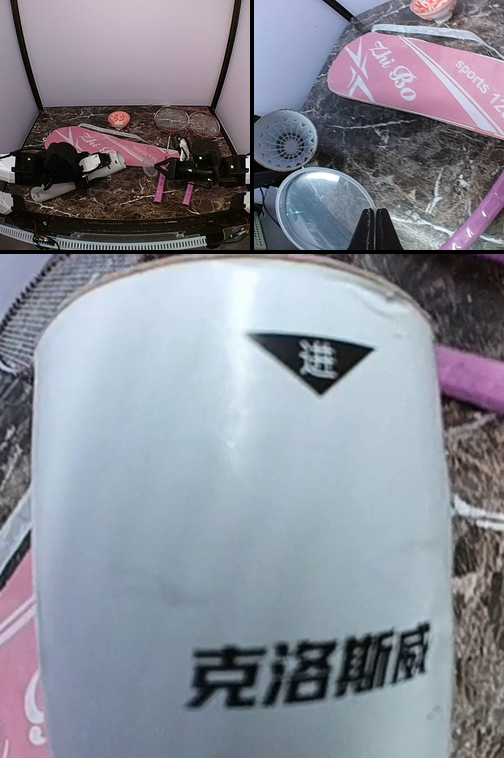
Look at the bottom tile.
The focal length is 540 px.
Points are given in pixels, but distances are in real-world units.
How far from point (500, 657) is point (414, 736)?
0.182m

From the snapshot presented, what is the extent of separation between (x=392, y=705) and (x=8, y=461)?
17.88 inches

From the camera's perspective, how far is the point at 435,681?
0.209ft

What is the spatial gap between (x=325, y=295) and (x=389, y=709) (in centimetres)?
4.9

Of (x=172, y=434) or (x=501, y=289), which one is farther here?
(x=501, y=289)

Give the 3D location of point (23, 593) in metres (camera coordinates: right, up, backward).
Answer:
(-0.153, -0.056, -0.338)

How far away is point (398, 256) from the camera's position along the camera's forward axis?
368 mm

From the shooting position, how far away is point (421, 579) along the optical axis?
6.3 cm

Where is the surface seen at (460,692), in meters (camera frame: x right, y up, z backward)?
(0.092, -0.080, -0.216)

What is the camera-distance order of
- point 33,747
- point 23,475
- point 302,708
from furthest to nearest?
point 23,475 > point 33,747 > point 302,708

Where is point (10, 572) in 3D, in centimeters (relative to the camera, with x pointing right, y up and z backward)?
(-18.0, -4.7, -37.4)

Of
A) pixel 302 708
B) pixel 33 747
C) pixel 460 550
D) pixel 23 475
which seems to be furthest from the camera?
pixel 23 475

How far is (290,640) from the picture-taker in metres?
0.056

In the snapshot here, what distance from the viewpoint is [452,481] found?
0.267 meters

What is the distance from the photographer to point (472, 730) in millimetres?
205

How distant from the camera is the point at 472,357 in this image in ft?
0.883

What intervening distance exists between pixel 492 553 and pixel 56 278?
592 millimetres

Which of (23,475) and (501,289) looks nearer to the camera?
(501,289)

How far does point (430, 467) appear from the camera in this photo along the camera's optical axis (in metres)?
0.068

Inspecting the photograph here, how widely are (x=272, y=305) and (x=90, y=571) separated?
0.120ft

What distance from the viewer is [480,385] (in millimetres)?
261

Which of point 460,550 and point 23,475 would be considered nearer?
point 460,550
